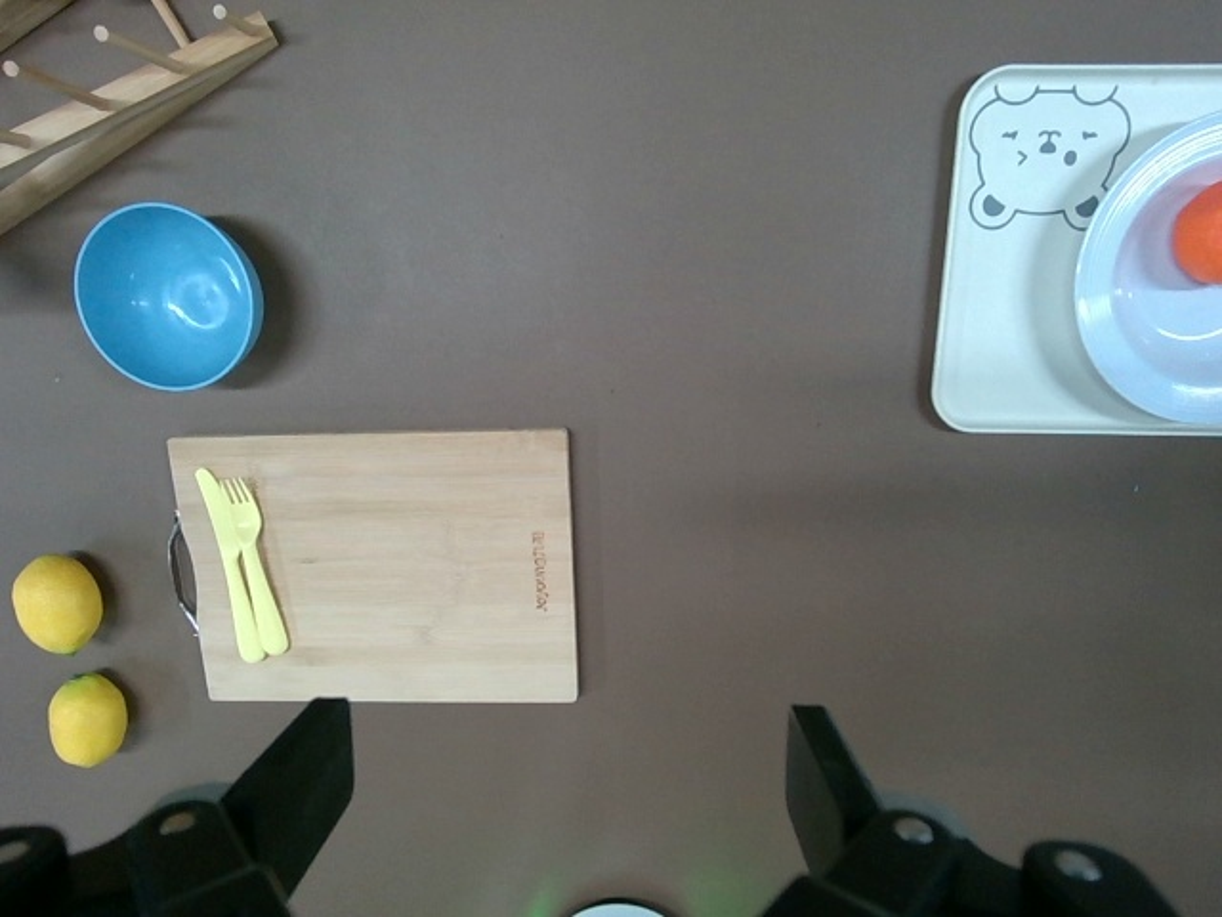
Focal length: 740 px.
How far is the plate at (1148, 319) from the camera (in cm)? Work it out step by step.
True span ≈ 19.2 cm
Opposite edges: (1148, 149), (1148, 409)
Span in the image = 409 - 149 = 260 px
Distance from the camera = focal length * true span / span in the image = 740 * 19.2 / 260 = 54.6 cm
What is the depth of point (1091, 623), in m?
0.62
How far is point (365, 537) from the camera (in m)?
0.61
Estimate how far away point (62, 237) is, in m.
0.58
